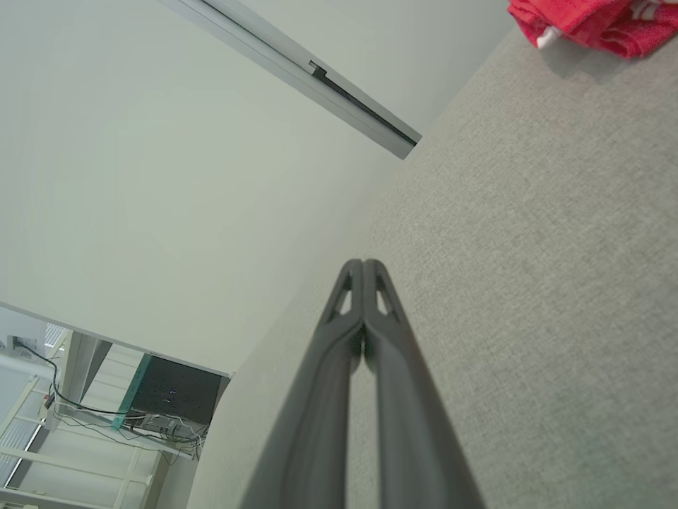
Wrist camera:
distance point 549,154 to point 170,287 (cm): 100
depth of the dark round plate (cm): no dark round plate in this image
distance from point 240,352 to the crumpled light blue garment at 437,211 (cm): not in frame
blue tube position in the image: no blue tube in view
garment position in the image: 612,21
